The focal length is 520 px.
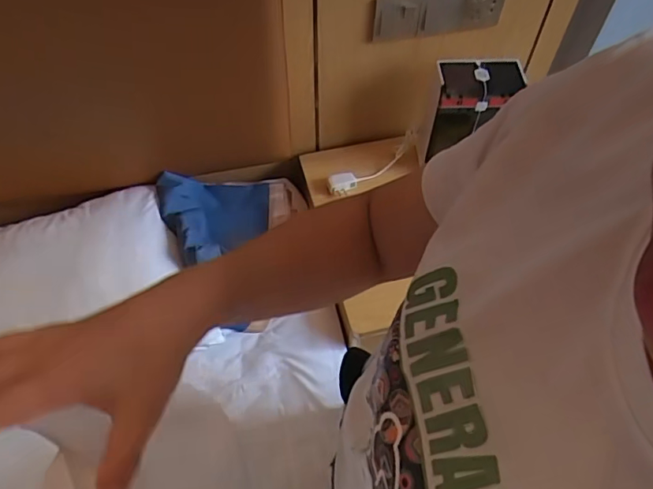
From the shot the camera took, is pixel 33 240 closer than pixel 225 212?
Yes

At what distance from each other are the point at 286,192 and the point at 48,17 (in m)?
0.523

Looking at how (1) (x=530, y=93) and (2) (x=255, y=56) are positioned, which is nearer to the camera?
(1) (x=530, y=93)

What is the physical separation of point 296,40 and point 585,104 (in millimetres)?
764

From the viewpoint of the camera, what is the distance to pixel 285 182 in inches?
44.39

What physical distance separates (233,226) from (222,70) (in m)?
0.310

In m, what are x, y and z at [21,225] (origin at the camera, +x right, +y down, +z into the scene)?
(-0.551, -0.033, 0.944)

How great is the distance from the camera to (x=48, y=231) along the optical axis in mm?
916

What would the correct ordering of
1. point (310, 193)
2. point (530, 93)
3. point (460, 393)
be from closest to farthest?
1. point (460, 393)
2. point (530, 93)
3. point (310, 193)

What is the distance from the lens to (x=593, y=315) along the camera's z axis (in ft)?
0.761

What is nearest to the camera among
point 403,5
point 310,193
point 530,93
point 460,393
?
point 460,393

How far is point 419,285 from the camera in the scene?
1.044ft

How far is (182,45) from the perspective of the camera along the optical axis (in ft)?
2.699

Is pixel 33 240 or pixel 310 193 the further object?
pixel 310 193

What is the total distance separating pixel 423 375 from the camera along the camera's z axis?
0.294 m

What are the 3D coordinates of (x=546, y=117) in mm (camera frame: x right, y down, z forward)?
(122, -71, 291)

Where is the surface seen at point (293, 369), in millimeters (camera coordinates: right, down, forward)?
(-60, 228, 951)

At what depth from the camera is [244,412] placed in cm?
90.3

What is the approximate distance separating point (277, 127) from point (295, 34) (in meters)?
0.285

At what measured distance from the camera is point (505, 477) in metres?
0.243

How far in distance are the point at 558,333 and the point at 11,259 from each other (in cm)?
89.8

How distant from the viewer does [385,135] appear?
3.710 ft

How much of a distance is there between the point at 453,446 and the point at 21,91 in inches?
37.79
